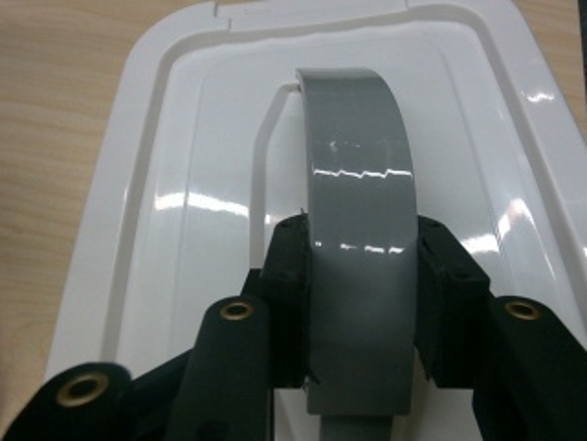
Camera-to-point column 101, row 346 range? 10.5 cm.
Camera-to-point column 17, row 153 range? 20.6 cm.
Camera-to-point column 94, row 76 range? 22.6 cm.
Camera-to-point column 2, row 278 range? 17.7 cm.
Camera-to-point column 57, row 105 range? 21.8 cm.
